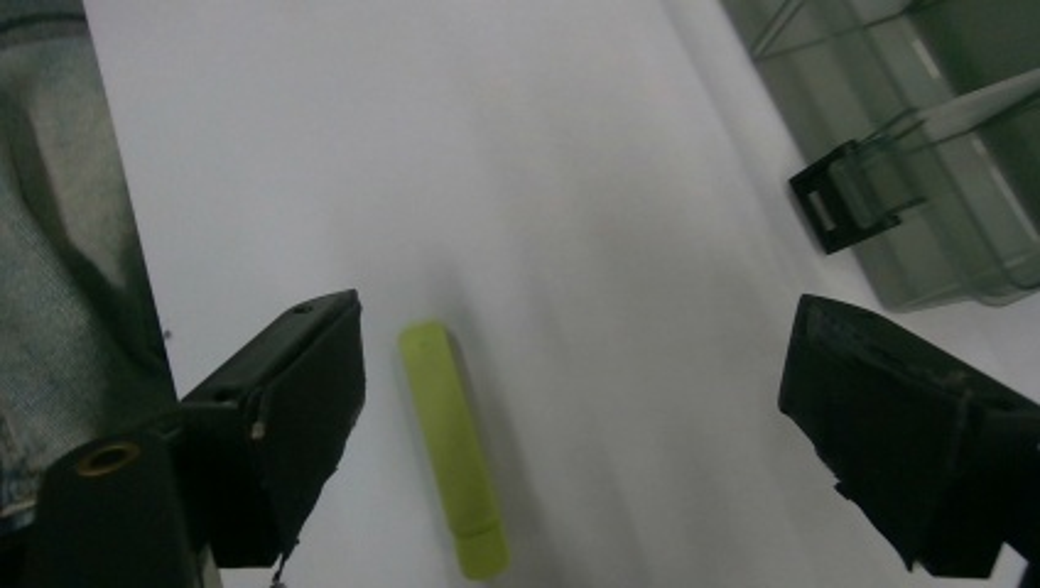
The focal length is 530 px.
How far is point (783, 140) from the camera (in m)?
0.17
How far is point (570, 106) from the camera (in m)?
0.17
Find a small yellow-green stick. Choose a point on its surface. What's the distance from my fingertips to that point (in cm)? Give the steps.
Where the fingertips would meet: at (560, 334), depth ~ 11.2 cm
Small yellow-green stick: at (455, 447), depth ~ 14.1 cm
Forward = object depth - fingertip depth = 14.1 - 11.2 = 2.9 cm
Right of the fingertips ~ -2.6 cm
Down from the fingertips ~ 3.2 cm
Straight-line distance = sqrt(forward**2 + right**2 + down**2) = sqrt(2.9**2 + (-2.6)**2 + 3.2**2) = 5.0 cm
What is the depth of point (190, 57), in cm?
16.9
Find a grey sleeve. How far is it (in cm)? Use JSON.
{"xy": [47, 246], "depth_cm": 21.0}
